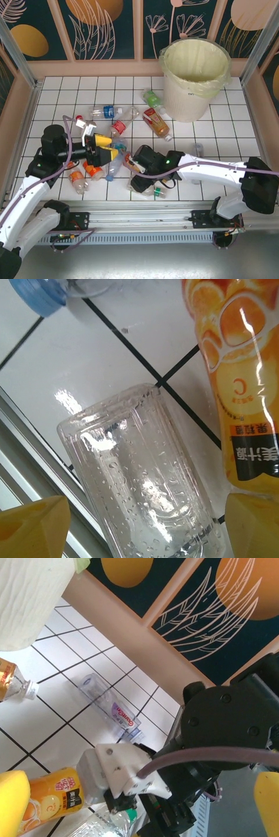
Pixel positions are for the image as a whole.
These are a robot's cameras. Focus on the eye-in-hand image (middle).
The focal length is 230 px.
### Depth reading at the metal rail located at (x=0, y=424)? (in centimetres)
19.3 centimeters, roughly.

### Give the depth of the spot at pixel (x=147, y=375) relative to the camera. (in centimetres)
16.5 centimeters, roughly.

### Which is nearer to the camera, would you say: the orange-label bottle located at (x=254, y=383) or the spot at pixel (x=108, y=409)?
It's the orange-label bottle located at (x=254, y=383).

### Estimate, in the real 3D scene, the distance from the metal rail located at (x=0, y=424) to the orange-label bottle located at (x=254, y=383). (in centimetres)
Approximately 19.1 centimeters.

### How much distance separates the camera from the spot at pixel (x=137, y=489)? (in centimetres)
17.0 centimeters or so.

